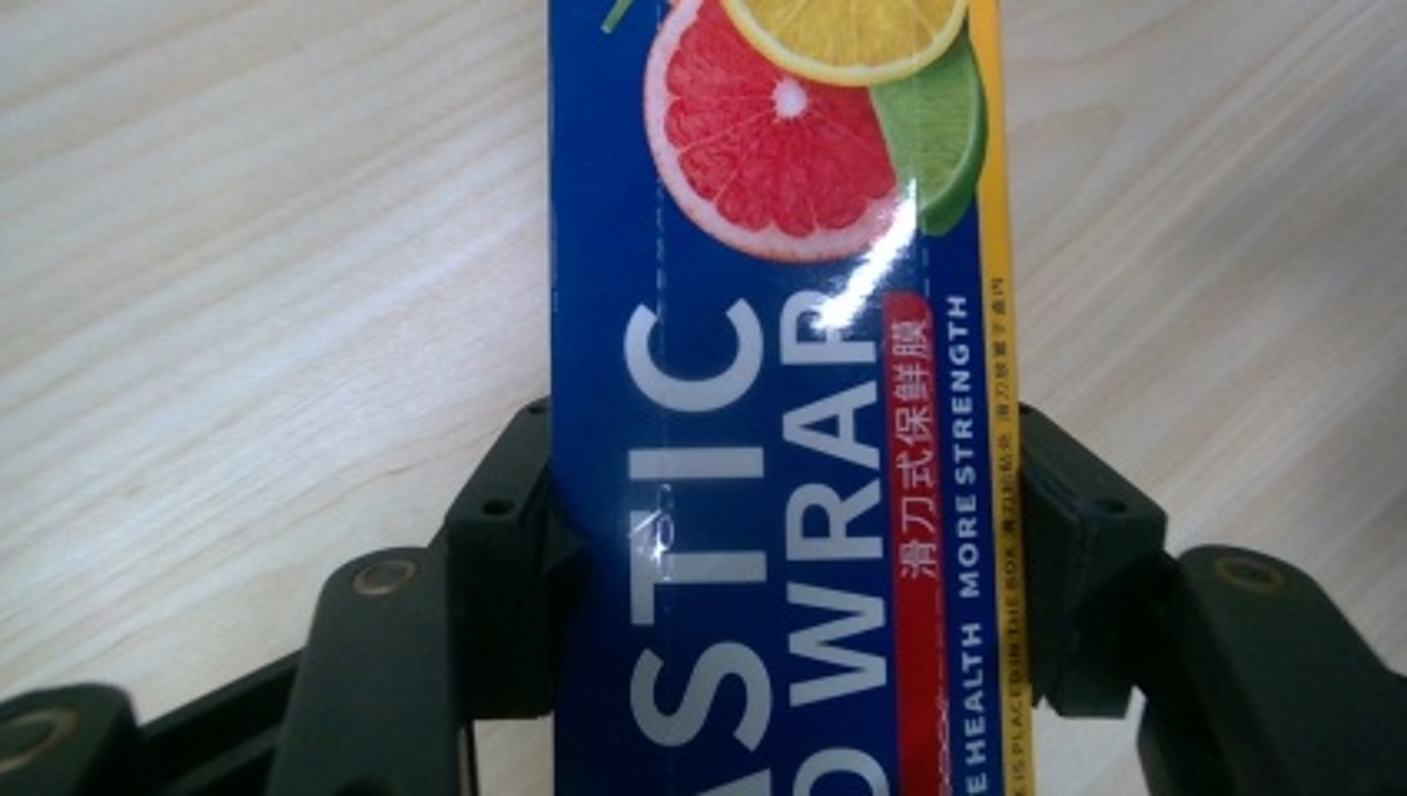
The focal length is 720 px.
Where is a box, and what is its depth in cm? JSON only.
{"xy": [784, 326], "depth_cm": 7.2}
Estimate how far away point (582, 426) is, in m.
0.073
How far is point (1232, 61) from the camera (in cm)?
18.4
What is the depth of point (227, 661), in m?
0.136
